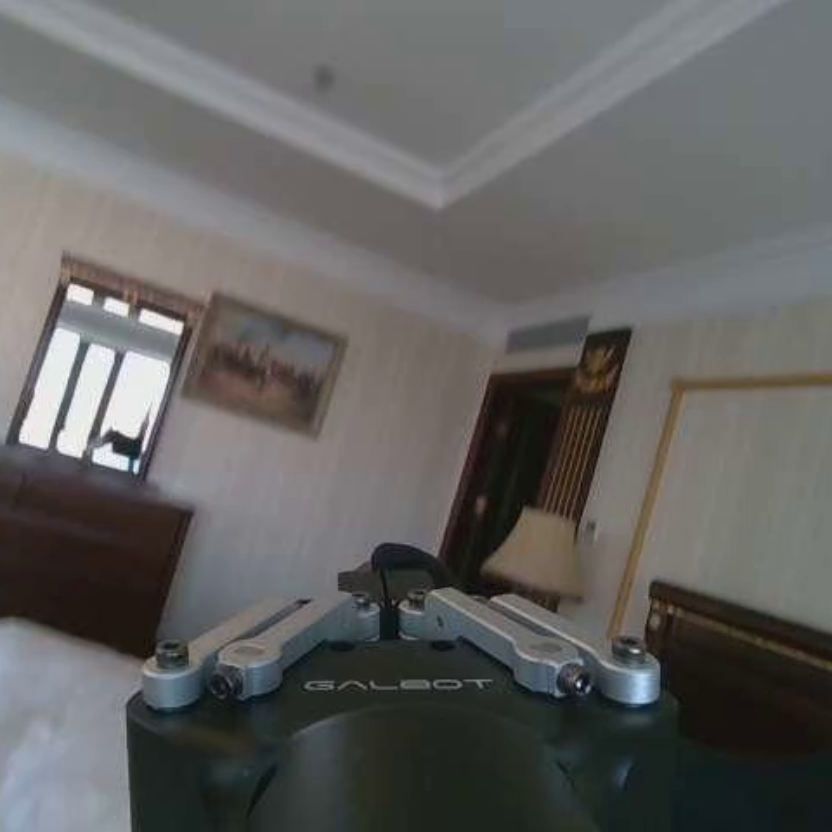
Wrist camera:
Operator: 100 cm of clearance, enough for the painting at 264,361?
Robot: yes
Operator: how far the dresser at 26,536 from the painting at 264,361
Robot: ~148 cm
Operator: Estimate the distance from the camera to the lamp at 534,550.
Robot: ~275 cm
